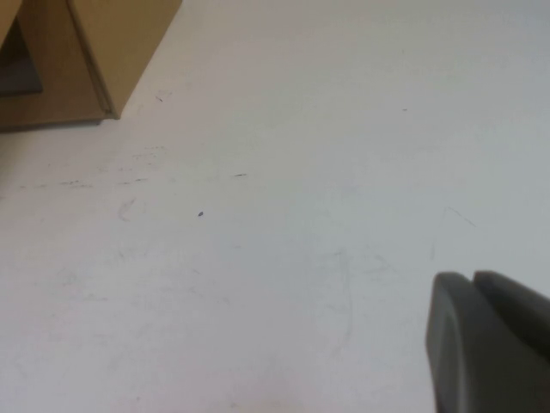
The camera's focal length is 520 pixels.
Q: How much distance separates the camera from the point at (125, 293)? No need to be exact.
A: approximately 31 centimeters
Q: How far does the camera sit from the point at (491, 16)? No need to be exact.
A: approximately 52 centimeters
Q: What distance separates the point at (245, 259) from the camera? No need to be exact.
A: approximately 32 centimeters
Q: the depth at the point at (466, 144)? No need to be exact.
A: approximately 37 centimeters
